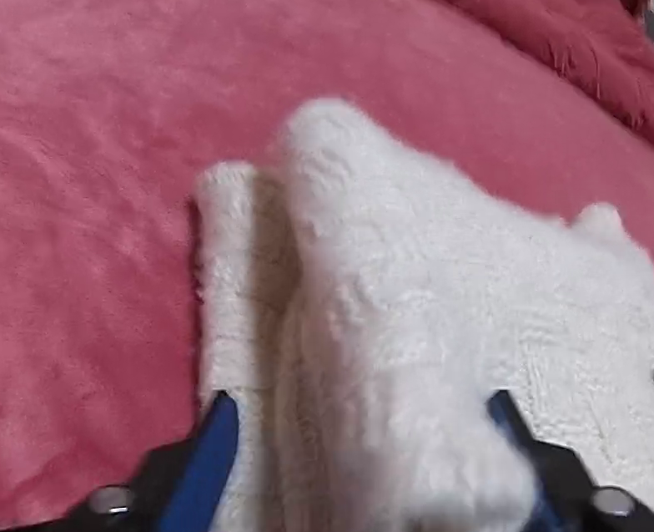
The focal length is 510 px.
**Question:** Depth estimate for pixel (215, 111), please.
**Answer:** 25.3 cm.

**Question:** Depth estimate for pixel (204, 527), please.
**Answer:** 8.6 cm.

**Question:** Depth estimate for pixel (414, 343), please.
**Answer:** 10.8 cm.

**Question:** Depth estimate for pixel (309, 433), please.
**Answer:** 12.2 cm.

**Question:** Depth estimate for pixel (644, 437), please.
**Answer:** 17.3 cm.

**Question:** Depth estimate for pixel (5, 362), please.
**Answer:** 12.1 cm.

